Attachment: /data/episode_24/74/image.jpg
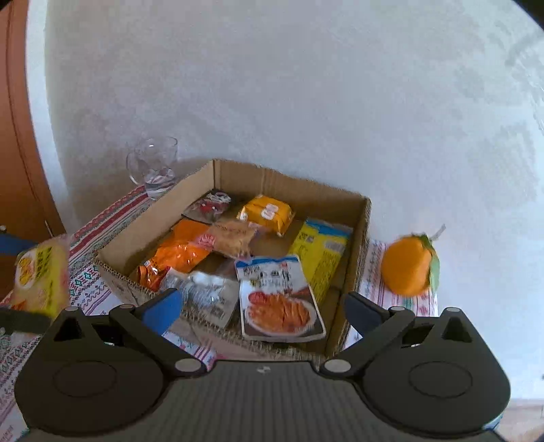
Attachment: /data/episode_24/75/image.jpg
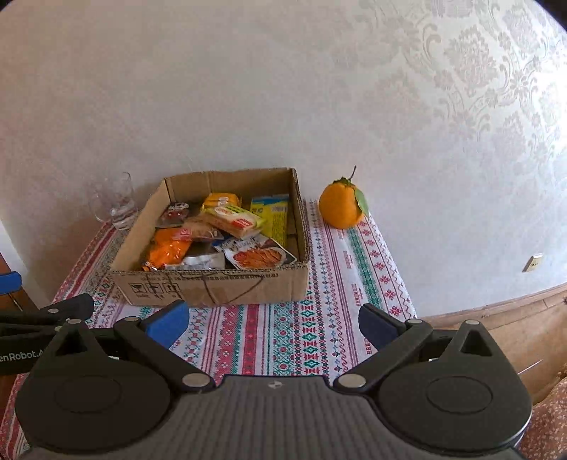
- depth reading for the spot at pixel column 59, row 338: 63 millimetres
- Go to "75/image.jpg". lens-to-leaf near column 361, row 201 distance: 424 millimetres
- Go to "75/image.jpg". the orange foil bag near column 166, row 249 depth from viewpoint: 367 millimetres
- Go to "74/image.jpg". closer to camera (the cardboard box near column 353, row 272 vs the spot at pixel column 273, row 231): the cardboard box near column 353, row 272
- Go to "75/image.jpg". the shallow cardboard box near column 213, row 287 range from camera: 297 millimetres
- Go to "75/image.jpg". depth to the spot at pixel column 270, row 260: 344 millimetres
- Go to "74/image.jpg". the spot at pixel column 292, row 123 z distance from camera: 337 millimetres
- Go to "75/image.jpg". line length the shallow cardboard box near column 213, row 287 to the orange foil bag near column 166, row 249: 121 millimetres
